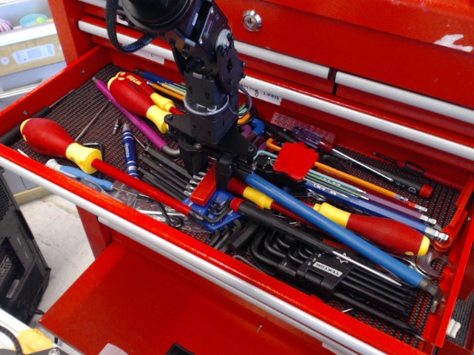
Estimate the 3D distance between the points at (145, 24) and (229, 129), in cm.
18.2
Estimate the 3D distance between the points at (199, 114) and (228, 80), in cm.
3.9
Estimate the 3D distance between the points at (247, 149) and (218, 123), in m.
0.038
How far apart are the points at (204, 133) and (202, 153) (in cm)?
3.9
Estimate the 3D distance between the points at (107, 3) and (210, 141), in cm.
16.4
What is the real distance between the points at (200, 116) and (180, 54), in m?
0.054
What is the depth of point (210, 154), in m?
0.443
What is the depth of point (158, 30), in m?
0.267
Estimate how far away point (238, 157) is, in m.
0.434
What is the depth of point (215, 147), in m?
0.420
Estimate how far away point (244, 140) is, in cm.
42.4
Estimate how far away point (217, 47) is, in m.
0.334
